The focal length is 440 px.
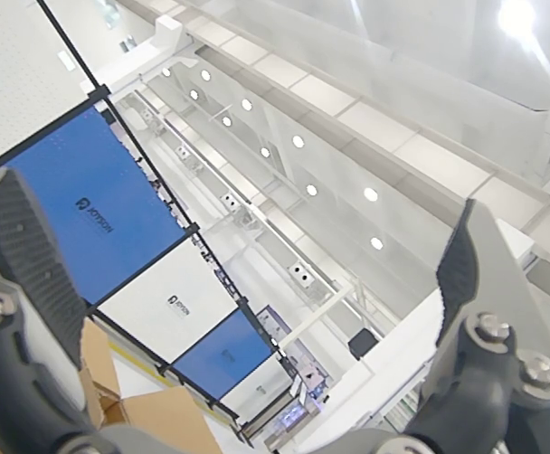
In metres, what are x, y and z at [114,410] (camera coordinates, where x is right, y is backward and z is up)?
(-0.242, -0.662, -0.277)

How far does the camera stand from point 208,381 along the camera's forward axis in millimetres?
5033

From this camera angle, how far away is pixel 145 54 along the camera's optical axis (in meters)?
7.795

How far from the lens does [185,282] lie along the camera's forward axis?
3966 mm

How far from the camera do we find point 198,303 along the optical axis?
4266mm

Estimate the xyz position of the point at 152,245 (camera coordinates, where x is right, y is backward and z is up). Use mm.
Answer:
(-977, -3449, -151)

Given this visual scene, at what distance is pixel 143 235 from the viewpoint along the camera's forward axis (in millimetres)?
3322

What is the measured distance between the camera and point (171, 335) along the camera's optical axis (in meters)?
4.312

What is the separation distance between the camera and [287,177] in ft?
28.623

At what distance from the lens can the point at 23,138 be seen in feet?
7.621

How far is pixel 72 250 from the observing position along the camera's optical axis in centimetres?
300.2
